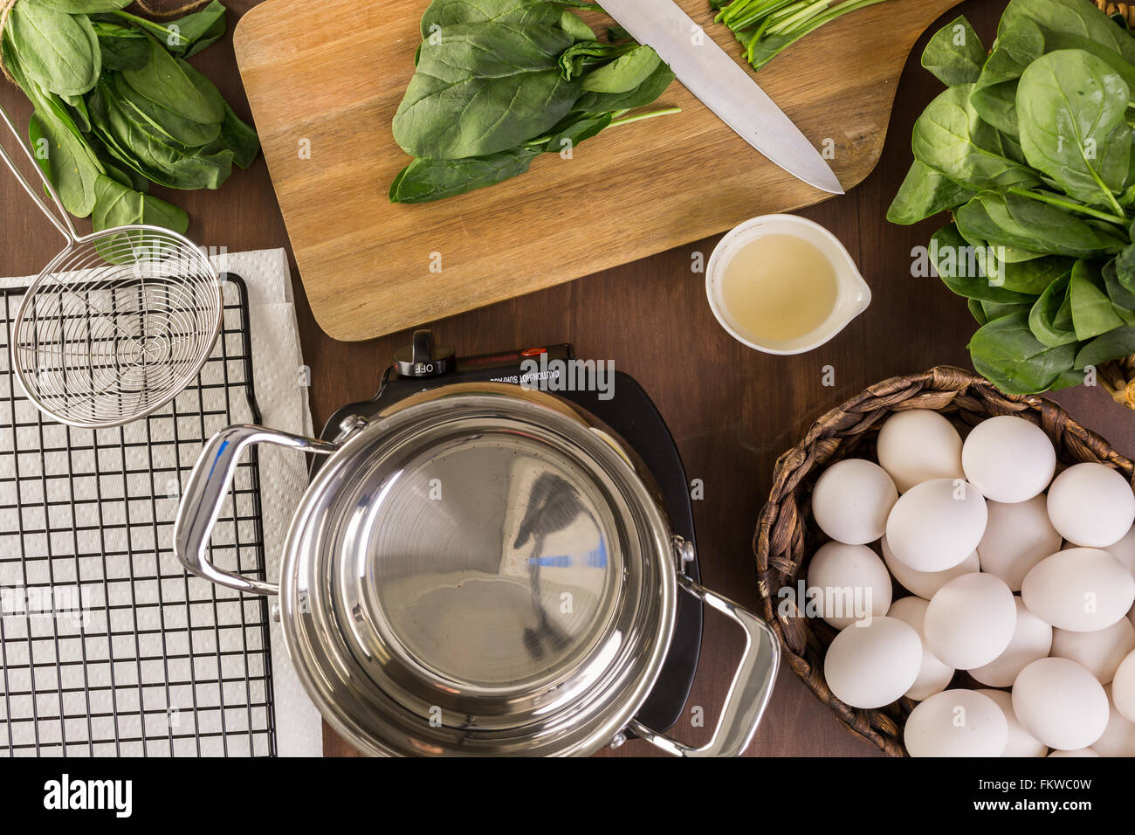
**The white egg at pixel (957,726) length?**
close to 0.056 meters

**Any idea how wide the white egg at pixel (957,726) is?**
Maybe 0.035 meters.

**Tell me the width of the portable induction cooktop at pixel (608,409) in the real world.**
That'd be about 0.240 meters.

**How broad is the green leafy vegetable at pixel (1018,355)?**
About 0.052 meters.

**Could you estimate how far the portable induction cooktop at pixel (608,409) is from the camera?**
The portable induction cooktop at pixel (608,409) sits about 0.575 meters away.

